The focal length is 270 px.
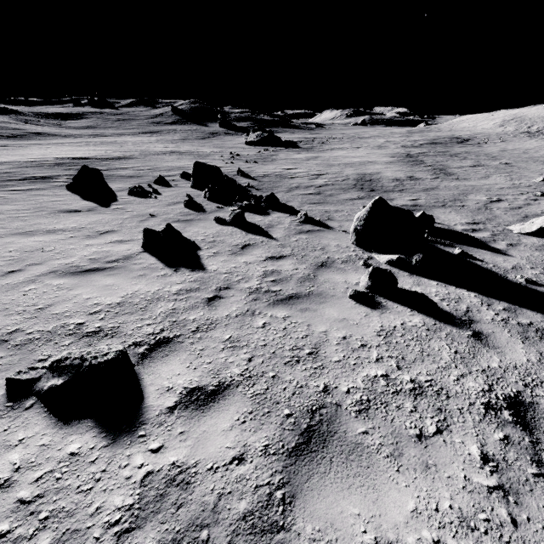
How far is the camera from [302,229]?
865cm

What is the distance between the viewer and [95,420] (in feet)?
8.21

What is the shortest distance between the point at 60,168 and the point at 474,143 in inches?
2076

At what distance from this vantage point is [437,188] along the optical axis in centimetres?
1546

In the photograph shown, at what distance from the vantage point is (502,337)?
4012 mm

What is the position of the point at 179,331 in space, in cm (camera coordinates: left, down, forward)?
(129, 83, 380)

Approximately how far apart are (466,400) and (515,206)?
13.3m

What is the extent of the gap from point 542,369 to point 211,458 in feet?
13.4

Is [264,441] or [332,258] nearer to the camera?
[264,441]

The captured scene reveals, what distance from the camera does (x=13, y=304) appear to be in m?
4.22

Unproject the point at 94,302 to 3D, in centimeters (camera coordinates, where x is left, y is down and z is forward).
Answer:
(286, 49, 438)

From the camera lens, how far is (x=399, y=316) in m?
4.40

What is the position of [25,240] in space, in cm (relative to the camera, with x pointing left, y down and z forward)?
(635, -82, 700)

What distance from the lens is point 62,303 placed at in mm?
4293

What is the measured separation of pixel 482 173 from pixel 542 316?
2003 centimetres

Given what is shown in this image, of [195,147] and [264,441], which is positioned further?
[195,147]

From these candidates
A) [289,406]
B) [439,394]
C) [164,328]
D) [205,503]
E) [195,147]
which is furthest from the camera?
[195,147]

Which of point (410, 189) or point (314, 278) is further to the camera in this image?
point (410, 189)

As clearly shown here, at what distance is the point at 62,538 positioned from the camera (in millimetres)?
1737

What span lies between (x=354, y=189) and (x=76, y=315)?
14.4 m

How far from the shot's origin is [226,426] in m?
2.51

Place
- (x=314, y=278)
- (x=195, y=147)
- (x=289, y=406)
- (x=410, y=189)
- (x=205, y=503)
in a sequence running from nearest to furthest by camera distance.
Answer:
1. (x=205, y=503)
2. (x=289, y=406)
3. (x=314, y=278)
4. (x=410, y=189)
5. (x=195, y=147)

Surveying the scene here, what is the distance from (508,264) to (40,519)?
8.94 m
